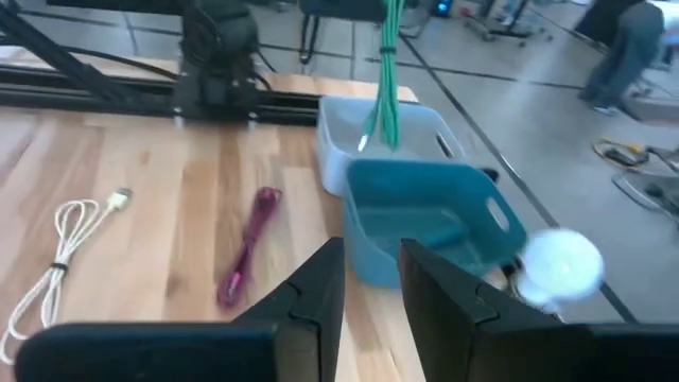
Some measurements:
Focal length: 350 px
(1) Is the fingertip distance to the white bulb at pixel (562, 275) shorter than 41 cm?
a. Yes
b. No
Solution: a
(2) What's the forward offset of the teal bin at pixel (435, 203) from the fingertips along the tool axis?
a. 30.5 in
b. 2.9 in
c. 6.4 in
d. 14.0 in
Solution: d
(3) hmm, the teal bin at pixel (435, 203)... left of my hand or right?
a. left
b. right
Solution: b
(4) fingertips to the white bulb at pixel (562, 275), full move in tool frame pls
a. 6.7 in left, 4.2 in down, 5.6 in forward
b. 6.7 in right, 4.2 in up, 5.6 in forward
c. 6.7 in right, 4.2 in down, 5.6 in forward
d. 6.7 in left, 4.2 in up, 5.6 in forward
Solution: c
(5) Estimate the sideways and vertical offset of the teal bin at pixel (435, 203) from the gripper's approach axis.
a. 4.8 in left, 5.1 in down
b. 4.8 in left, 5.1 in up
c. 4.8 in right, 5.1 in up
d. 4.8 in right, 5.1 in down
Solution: d
